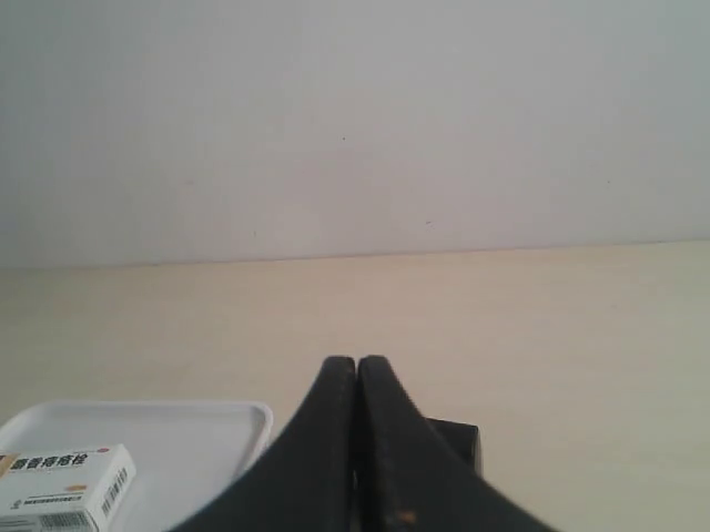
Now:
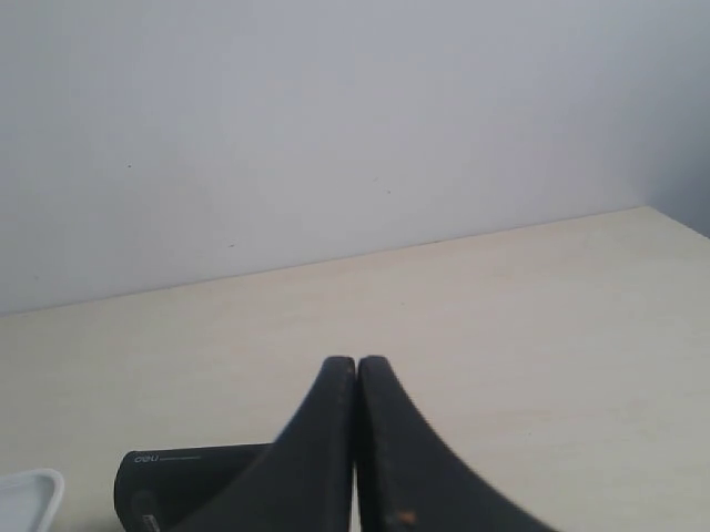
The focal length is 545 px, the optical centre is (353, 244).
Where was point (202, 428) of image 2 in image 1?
hidden
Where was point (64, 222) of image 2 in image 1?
[285, 184]
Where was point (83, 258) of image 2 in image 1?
[297, 219]
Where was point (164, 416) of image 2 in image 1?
hidden
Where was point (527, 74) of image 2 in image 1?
out of view
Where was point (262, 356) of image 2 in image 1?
[455, 336]
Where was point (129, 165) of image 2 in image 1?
[346, 136]
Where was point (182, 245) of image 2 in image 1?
[384, 217]
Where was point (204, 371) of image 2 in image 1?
[398, 341]
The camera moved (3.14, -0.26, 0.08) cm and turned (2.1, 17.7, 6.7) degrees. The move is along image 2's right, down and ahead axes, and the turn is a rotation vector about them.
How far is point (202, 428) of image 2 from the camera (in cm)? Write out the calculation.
Match in image 1: hidden, so can't triangulate
Estimated depth ≈ 43.4 cm
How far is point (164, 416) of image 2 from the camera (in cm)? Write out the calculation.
Match in image 1: hidden, so can't triangulate
Estimated depth ≈ 45.6 cm
